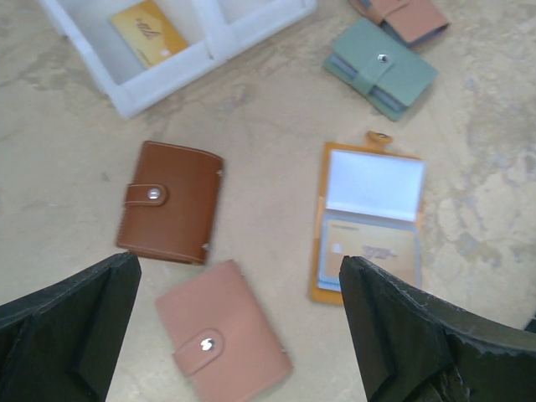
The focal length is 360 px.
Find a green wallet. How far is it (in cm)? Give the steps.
Position in the image: (371, 62)
Edges: (340, 36), (417, 98)
Apparent size = √((417 − 340)² + (98 − 36)²) = 99 px
Real size ≈ 10.5 cm
Distance = focal length × real size / apparent size = 360 × 10.5 / 99 = 38.2 cm
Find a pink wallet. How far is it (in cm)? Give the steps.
Position in the image: (230, 358)
Edges: (177, 363), (264, 314)
Apparent size = √((264 − 177)² + (363 − 314)²) = 100 px
Real size ≈ 8.0 cm
Distance = focal length × real size / apparent size = 360 × 8.0 / 100 = 28.8 cm
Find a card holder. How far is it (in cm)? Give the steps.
Position in the image: (368, 217)
Edges: (315, 216), (421, 220)
Apparent size = √((421 − 315)² + (220 − 216)²) = 106 px
Real size ≈ 10.5 cm
Distance = focal length × real size / apparent size = 360 × 10.5 / 106 = 35.7 cm
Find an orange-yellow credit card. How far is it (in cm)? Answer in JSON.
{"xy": [144, 27], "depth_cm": 40.1}
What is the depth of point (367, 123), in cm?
38.9
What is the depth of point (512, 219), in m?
0.369
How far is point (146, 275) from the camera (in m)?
0.325
